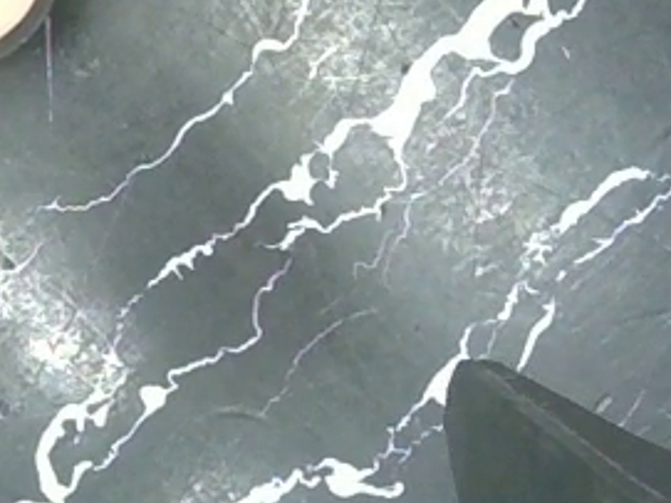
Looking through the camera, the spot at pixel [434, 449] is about 12 in away.
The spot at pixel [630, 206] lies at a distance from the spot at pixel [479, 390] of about 7 in.
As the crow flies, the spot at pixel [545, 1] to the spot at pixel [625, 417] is 4 in.
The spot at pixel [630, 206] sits 12 in from the camera.
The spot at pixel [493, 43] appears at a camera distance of 11 in.
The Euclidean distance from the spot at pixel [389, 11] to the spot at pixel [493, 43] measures 1 in.
